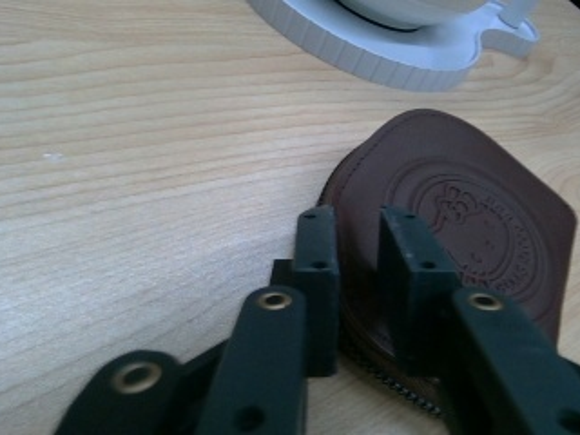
How far away does the spot at pixel 374,185 sit from the point where this was shot in mm? Digits only.
Answer:
109
Distance from camera to the spot at pixel 251,327: does it exceed 200 millimeters? Reply YES or NO.
Answer:
NO
closer to camera: the spot at pixel 401,352 or the spot at pixel 385,193?
Answer:
spot at pixel 401,352
What is the distance between the spot at pixel 401,352 and the spot at pixel 147,96, measured point to point in mm? Digits only.
Answer:
126
Give the depth of the spot at pixel 153,44 relative to the camera. Answer in mm. Digits only.
Answer:
168
Quick one: the spot at pixel 147,96 or the spot at pixel 124,263, which is farther out from the camera?
Answer:
spot at pixel 147,96
How far is the spot at pixel 153,44 from the spot at pixel 385,193 in mm? Digits only.
Answer:
122
